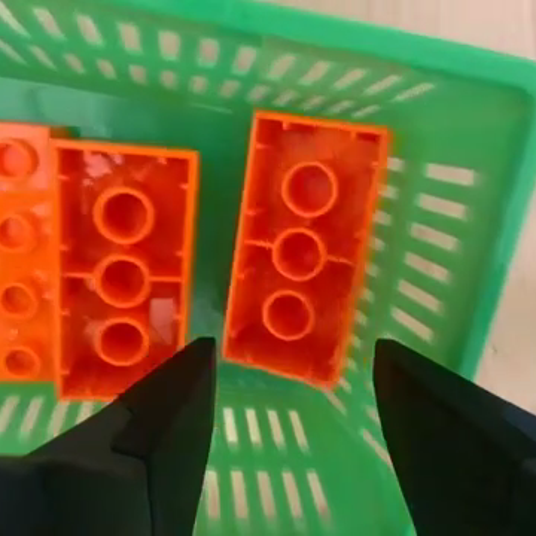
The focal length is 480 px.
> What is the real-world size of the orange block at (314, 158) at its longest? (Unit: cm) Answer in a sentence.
The span of the orange block at (314, 158) along its longest direction is 6.3 cm.
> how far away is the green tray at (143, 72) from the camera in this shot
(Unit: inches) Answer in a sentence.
Relative to the camera, the green tray at (143, 72) sits at a depth of 4.6 in.
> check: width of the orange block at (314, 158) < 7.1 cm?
Yes.
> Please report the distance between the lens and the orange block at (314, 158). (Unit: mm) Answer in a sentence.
The camera sees the orange block at (314, 158) at a depth of 113 mm.
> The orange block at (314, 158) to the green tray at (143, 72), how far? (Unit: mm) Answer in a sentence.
The 3D distance between the orange block at (314, 158) and the green tray at (143, 72) comes to 47 mm.
